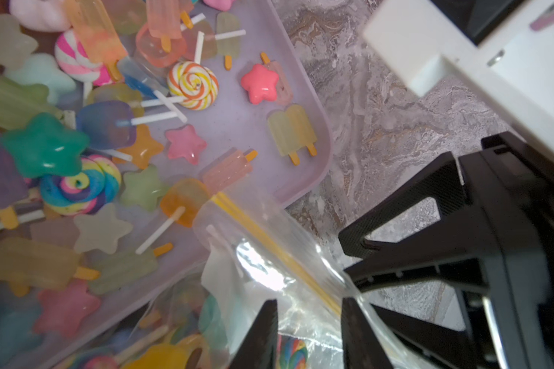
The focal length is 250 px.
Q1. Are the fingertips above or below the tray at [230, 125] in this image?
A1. The fingertips appear below the tray at [230, 125] in the image.

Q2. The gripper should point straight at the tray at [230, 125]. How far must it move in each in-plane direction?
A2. The move is 5.0cm left and 4.0cm up.

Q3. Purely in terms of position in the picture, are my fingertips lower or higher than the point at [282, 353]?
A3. The fingertips are higher in the picture.

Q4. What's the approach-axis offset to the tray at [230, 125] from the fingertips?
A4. Close to 8.8cm.

